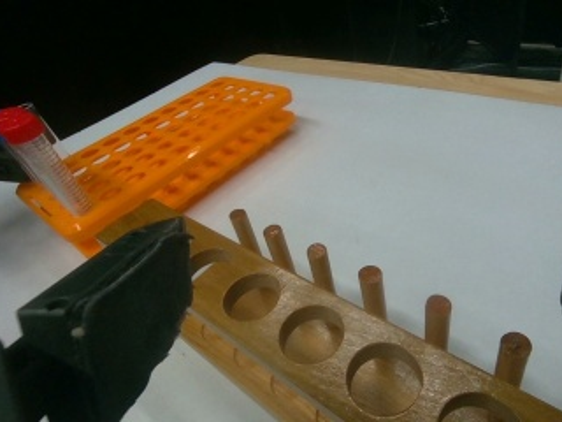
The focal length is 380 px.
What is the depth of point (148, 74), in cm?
116.3
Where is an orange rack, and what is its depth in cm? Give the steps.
Position in the image: (174, 153)
Endpoints: (47, 224), (291, 95)
Apparent size = √((291 - 47)² + (224 - 95)²) = 276 px
True size ≈ 23.7 cm
Distance from the camera = focal length · true size / apparent size = 380 · 23.7 / 276 = 32.6 cm
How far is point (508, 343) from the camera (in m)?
0.127
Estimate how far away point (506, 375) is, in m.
0.133
